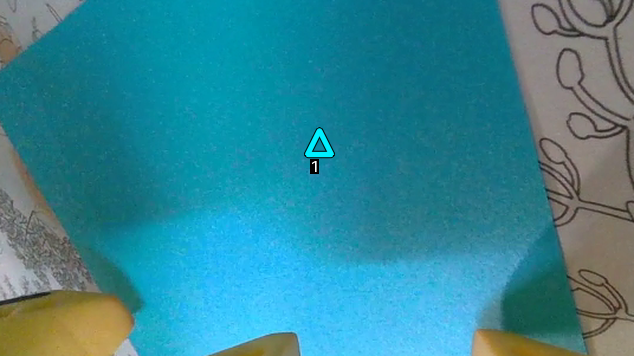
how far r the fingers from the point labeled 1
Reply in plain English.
0.045 m.

